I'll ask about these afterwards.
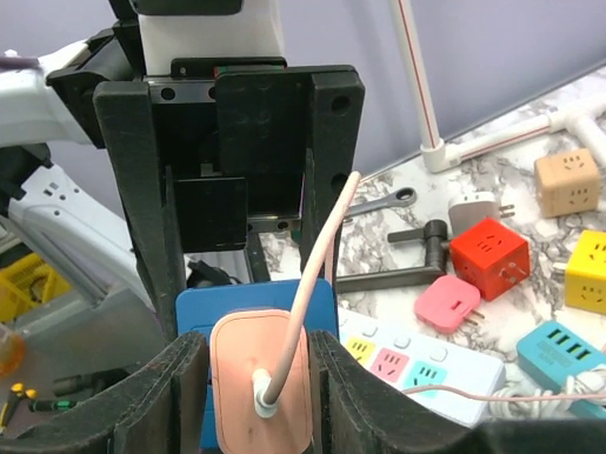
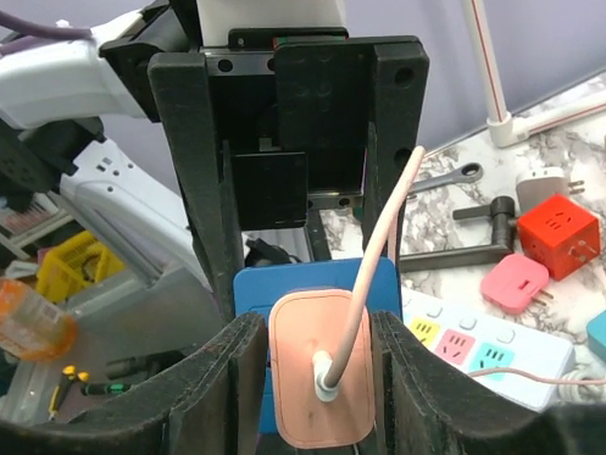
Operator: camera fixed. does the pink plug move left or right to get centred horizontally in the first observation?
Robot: Left
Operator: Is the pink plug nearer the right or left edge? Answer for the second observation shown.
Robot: Right
